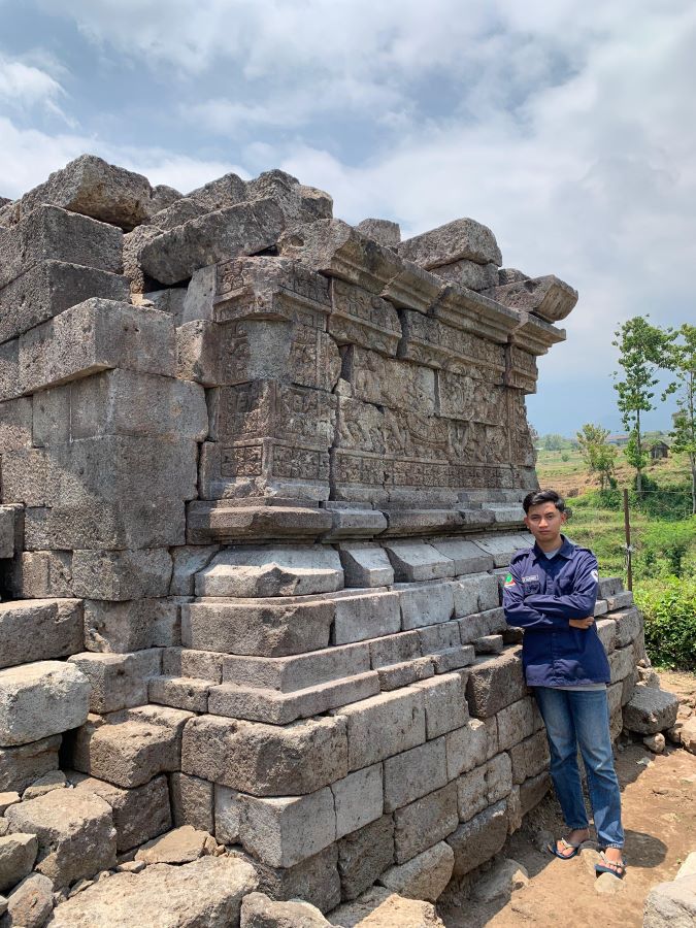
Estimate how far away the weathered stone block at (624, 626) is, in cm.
633.2
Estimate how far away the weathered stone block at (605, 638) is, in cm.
585.5
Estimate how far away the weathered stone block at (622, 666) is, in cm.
612.5
